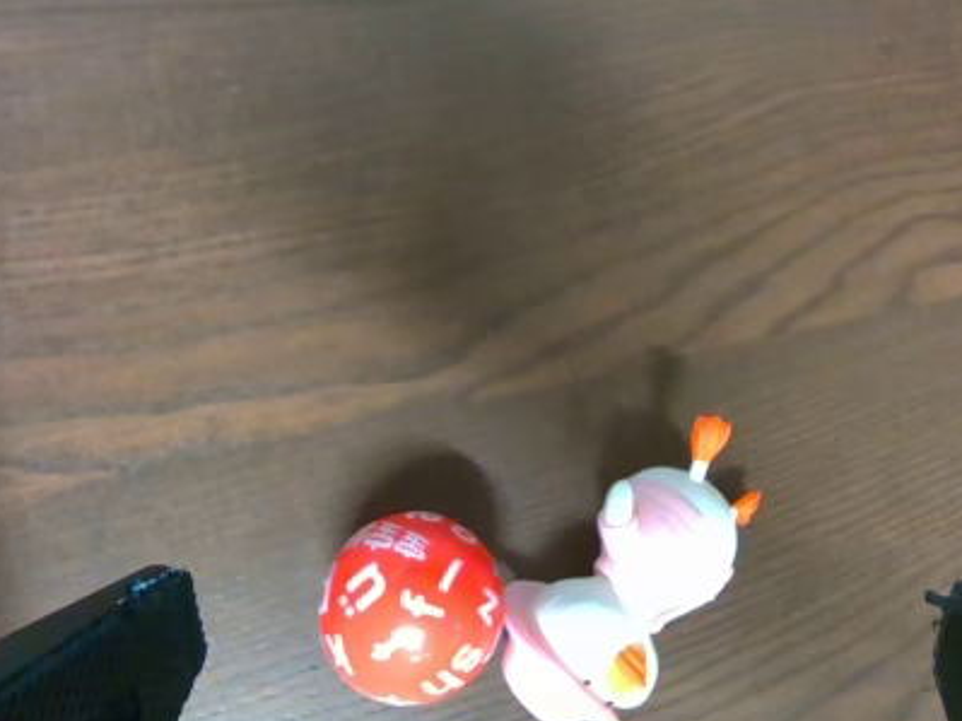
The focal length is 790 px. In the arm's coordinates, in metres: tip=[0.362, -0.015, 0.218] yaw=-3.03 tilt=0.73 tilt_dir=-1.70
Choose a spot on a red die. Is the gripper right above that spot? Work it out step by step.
Red die: at (415, 608)
Where the gripper would land: (451, 597)
Error right in the picture ≈ -0.010 m
Error up in the picture ≈ -0.003 m
Picture right, in the arm's axes = (cos(yaw), sin(yaw)) = (cos(-3.03), sin(-3.03)) = (-0.994, -0.111)
Picture up, in the arm's axes = (-sin(yaw), cos(yaw)) = (0.111, -0.994)
Move = error right · picture right + error up · picture up = -0.010 · (-0.994, -0.111) + (-0.003) · (0.111, -0.994) = (0.010, 0.004) m
Target = tip + move = (0.362, -0.015) + (0.010, 0.004) = (0.372, -0.011) m
Length of the move = √(0.010² + 0.004²) = 0.011 m
Lined up (within 0.02 m)? 0.011 < 0.02, so yes
